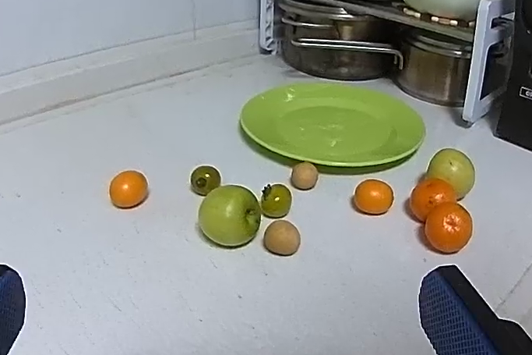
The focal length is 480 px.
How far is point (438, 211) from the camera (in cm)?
36.4
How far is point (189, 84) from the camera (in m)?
0.723
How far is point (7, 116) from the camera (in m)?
0.608
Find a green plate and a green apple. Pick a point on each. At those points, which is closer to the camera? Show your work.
Green plate: pixel (325, 125), depth ≈ 58.1 cm
Green apple: pixel (229, 216), depth ≈ 36.6 cm
Depths: 36.6 < 58.1
Closer: green apple
